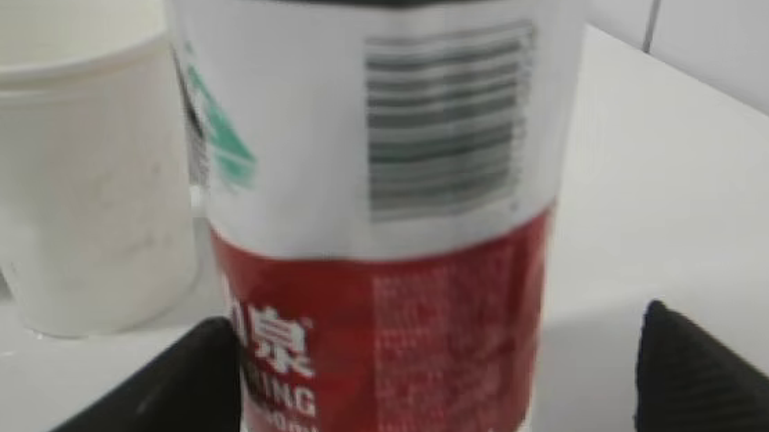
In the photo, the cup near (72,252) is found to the left of the gripper.
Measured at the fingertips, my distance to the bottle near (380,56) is 59 mm.
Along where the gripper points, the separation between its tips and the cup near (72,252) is 81 mm.
